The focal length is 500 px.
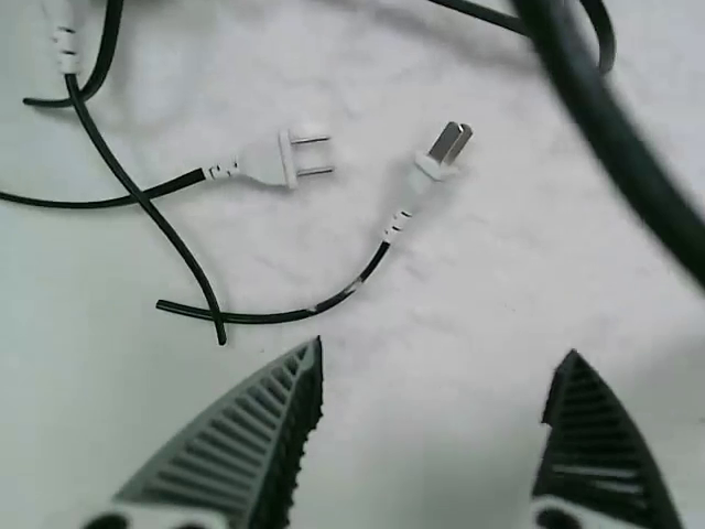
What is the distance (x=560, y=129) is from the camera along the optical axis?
7.64 inches

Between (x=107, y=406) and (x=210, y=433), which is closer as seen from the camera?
(x=210, y=433)

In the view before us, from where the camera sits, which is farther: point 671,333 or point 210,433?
point 671,333

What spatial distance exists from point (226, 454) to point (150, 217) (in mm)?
156

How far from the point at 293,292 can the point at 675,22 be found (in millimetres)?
182

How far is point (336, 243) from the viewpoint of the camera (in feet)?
0.722

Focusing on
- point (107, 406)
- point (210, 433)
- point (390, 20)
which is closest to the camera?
point (210, 433)

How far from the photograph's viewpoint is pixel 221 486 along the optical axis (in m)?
0.085

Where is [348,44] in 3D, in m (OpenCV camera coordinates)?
(0.002, -0.081, 0.189)

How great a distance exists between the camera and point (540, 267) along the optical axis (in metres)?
0.216

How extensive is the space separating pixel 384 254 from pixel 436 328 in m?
0.047

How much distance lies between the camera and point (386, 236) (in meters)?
0.212

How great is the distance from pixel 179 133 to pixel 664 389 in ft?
0.806

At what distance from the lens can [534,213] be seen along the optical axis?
208mm

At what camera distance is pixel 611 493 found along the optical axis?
0.081m

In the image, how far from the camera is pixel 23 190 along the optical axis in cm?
22.4

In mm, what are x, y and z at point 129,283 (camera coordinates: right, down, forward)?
(-101, 11, 238)

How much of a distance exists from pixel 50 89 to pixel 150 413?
0.165 m

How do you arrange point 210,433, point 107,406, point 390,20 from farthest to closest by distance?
1. point 107,406
2. point 390,20
3. point 210,433

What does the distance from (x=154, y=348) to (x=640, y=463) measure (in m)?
0.221

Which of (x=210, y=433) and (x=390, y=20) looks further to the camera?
(x=390, y=20)

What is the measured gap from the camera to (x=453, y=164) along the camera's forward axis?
201 mm

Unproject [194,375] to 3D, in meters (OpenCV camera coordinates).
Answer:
(-0.076, 0.059, 0.258)
